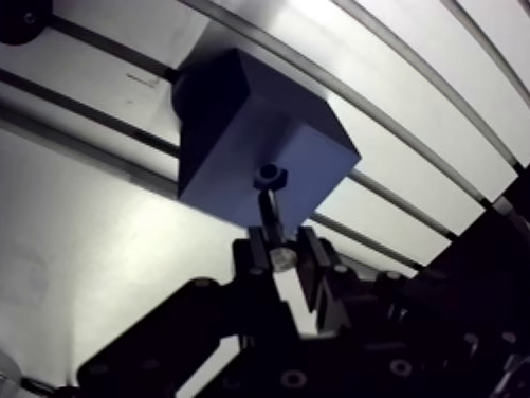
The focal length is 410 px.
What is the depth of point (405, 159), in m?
0.296
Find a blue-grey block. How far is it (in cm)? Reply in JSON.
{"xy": [258, 122], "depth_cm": 19.4}
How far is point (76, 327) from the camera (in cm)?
40.5
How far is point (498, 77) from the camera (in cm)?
24.6
